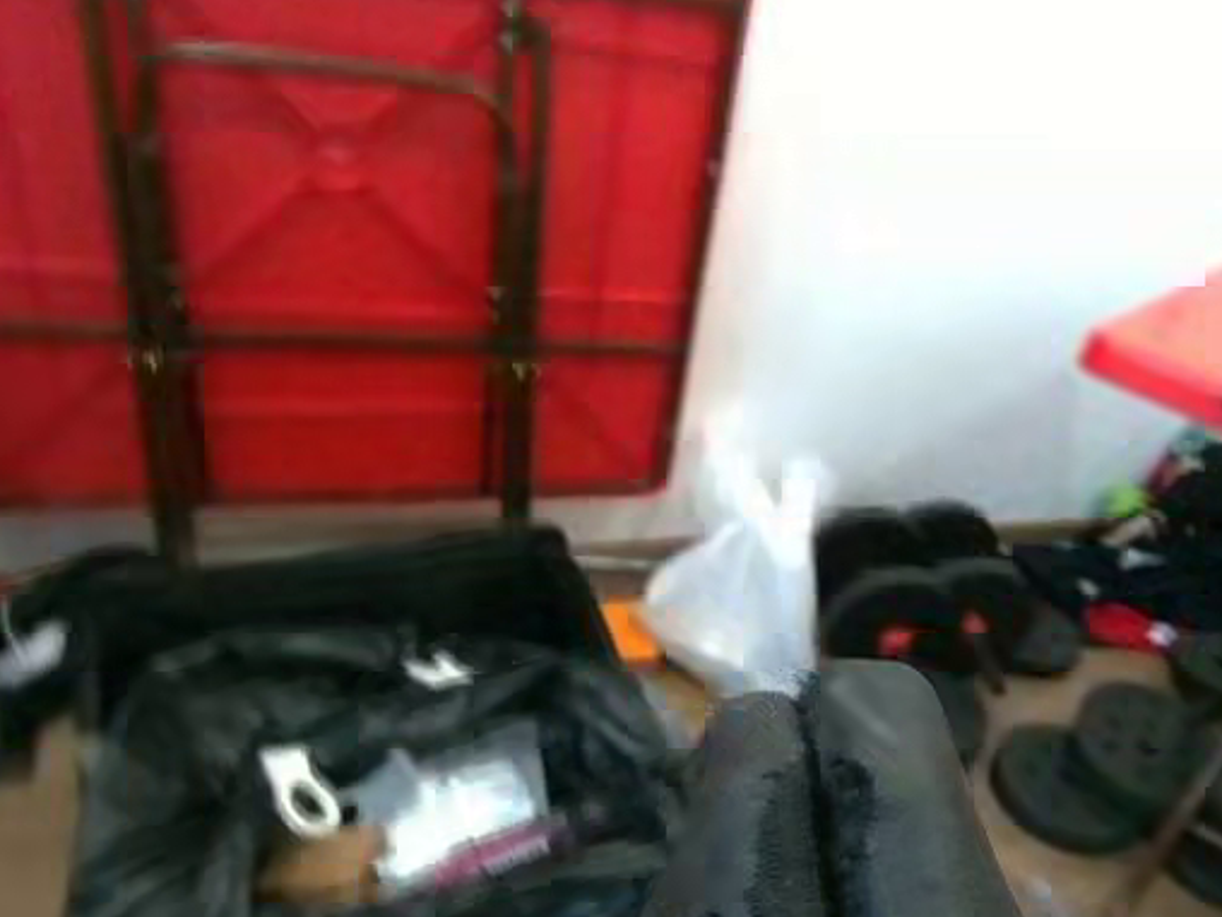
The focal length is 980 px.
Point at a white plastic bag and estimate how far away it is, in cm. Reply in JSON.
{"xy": [730, 605], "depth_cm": 132.3}
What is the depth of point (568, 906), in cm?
85.9
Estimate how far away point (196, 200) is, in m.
0.980
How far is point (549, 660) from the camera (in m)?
0.965
